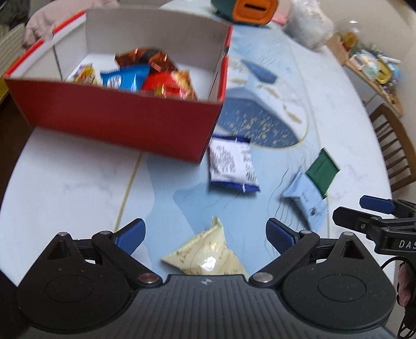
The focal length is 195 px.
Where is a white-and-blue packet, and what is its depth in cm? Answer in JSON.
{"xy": [231, 167], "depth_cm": 23.0}
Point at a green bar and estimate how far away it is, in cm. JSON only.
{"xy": [322, 171], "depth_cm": 27.3}
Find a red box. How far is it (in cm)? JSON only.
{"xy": [117, 122], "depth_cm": 17.9}
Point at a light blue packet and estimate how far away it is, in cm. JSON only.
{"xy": [305, 200], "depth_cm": 23.3}
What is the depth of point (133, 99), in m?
0.14
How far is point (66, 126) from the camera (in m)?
0.20
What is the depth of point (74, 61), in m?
0.25
